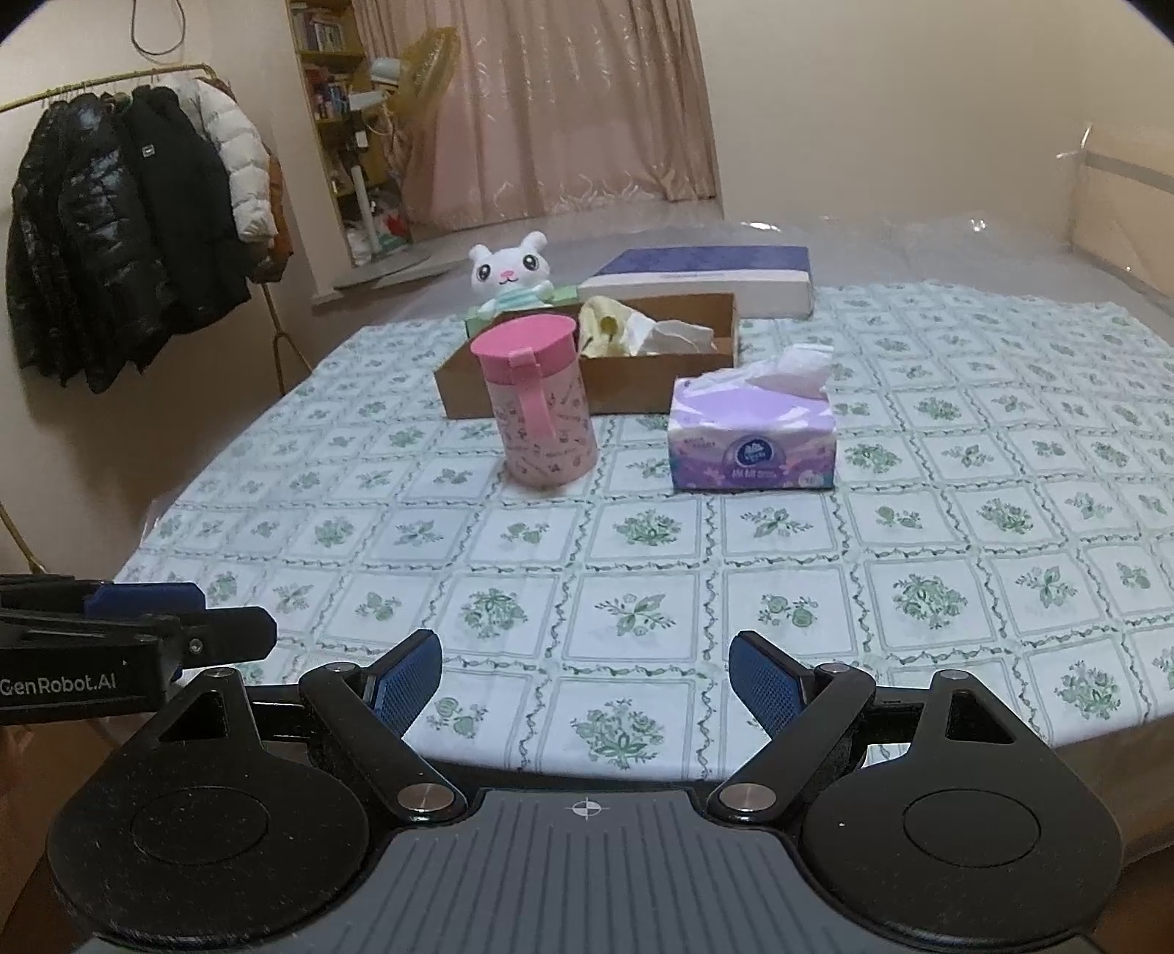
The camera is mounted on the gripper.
> Does the purple tissue pack fail to be nearer the lens than the white plush bunny? Return JSON.
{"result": "no"}
> For which would a laser rangefinder at the camera measure a shorter light flight time: the pink lidded cup or the white plush bunny? Return JSON.
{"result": "the pink lidded cup"}
> Which direction, as seen by the camera, would carry the purple tissue pack toward the white plush bunny rather than away from it: left or right? Return JSON.
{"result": "left"}
> Trimming the picture strip by strip from its top, does the white plush bunny survive longer than the purple tissue pack? Return JSON.
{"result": "no"}
